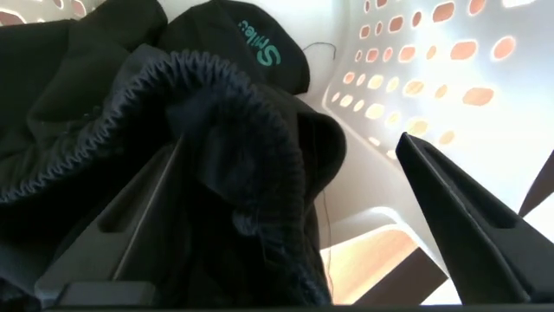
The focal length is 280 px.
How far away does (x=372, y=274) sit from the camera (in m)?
0.589

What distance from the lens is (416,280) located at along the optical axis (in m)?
0.541

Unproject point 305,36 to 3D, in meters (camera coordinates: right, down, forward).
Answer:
(0.046, -0.183, 0.428)

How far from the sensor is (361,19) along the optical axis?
39.4 centimetres

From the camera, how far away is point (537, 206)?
48.5 centimetres

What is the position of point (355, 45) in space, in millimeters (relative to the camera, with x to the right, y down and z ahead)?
(112, -157, 395)

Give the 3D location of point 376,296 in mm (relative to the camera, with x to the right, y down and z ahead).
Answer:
(207, 288, 571)

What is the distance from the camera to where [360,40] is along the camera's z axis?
0.384 metres

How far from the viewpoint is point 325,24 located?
43.0 cm

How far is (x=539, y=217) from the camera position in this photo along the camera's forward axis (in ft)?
1.551

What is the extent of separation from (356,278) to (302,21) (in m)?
0.506

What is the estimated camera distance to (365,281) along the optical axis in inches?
23.24

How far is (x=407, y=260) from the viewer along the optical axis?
1.913ft
